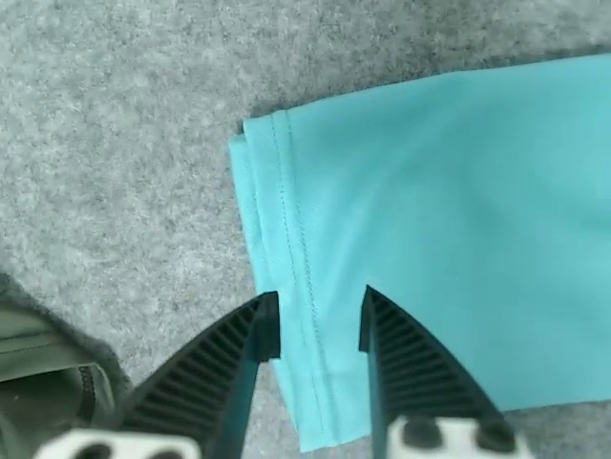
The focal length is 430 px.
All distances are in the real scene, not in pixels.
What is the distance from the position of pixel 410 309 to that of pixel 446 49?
11.3cm

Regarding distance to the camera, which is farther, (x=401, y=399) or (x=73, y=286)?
(x=73, y=286)

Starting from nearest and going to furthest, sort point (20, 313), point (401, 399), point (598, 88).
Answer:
point (401, 399)
point (598, 88)
point (20, 313)

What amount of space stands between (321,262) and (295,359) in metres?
0.049

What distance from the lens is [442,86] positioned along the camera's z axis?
18.1cm

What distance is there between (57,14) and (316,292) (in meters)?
0.162

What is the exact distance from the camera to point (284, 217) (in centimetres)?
19.3

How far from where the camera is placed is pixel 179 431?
80 millimetres

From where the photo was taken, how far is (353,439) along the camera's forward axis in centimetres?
21.1

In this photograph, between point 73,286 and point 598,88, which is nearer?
point 598,88

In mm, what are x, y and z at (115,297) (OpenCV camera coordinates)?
(-88, 31, 202)

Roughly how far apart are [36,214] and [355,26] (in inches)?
6.41

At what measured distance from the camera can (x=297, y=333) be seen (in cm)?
20.3

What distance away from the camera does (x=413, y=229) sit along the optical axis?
192 millimetres

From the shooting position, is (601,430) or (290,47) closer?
(290,47)

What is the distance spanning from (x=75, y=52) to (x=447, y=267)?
186 millimetres

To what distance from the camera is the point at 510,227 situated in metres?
0.190

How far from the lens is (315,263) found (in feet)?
0.646

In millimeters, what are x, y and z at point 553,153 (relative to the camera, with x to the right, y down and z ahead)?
(106, -33, 184)

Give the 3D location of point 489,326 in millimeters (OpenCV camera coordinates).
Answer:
(85, 44, 199)

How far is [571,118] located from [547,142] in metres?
0.013

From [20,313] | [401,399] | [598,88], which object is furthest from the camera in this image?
[20,313]

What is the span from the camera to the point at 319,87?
7.22 inches
